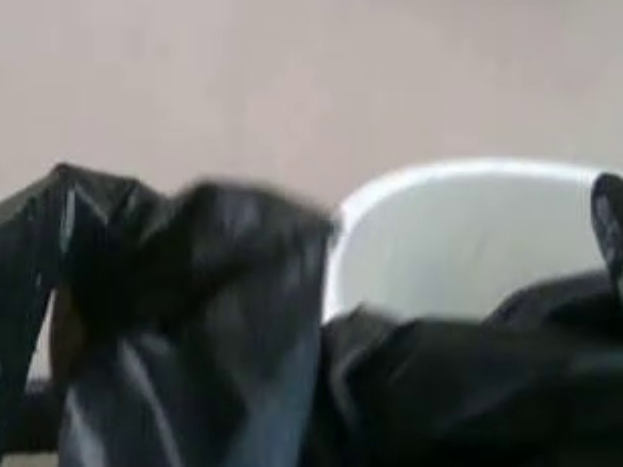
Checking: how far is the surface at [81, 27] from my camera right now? 18 in
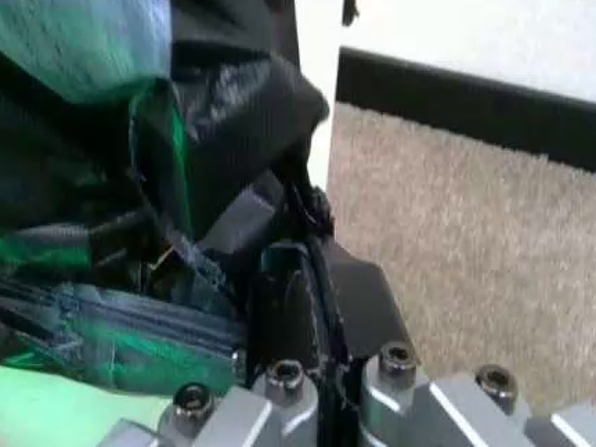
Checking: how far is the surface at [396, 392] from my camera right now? 4 in
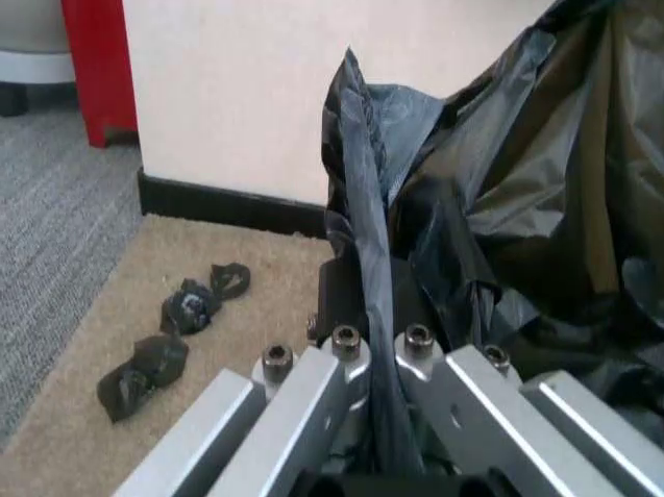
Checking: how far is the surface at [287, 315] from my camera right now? 20 in
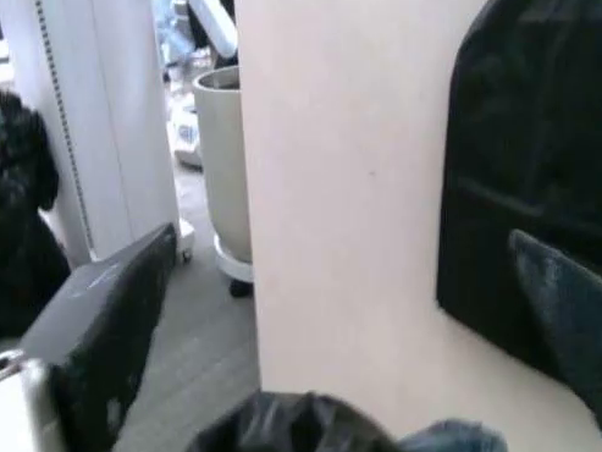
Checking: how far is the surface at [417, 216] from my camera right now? 19 in
